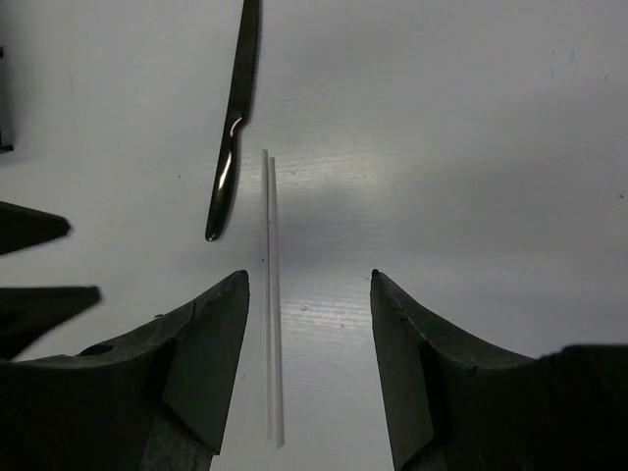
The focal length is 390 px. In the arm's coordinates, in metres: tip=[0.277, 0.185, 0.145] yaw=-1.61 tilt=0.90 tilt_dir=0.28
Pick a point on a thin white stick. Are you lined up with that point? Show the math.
Thin white stick: pixel (273, 230)
Spot straight below the gripper: (385, 253)
Offset right in the image ≈ -0.088 m
Offset up in the image ≈ 0.016 m
Image right, in the arm's axes = (cos(yaw), sin(yaw)) = (cos(-1.61), sin(-1.61)) = (-0.039, -0.999)
Image up, in the arm's axes = (-sin(yaw), cos(yaw)) = (0.999, -0.039)
Move = offset right · image right + offset up · image up = -0.088 · (-0.039, -0.999) + 0.016 · (0.999, -0.039) = (0.019, 0.087) m
Goal = tip + move = (0.277, 0.185) + (0.019, 0.087) = (0.296, 0.272) m
Length of the move = √(0.019² + 0.087²) = 0.089 m
Lined up (within 0.02 m)? 0.089 ≥ 0.02, so no
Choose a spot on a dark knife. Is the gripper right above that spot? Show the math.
Dark knife: pixel (242, 78)
Spot straight below the gripper: (385, 253)
Offset right in the image ≈ -0.112 m
Offset up in the image ≈ 0.135 m
Image right, in the arm's axes = (cos(yaw), sin(yaw)) = (cos(-1.61), sin(-1.61)) = (-0.039, -0.999)
Image up, in the arm's axes = (-sin(yaw), cos(yaw)) = (0.999, -0.039)
Move = offset right · image right + offset up · image up = -0.112 · (-0.039, -0.999) + 0.135 · (0.999, -0.039) = (0.139, 0.107) m
Goal = tip + move = (0.277, 0.185) + (0.139, 0.107) = (0.416, 0.292) m
Length of the move = √(0.139² + 0.107²) = 0.175 m
Lined up (within 0.02 m)? 0.175 ≥ 0.02, so no
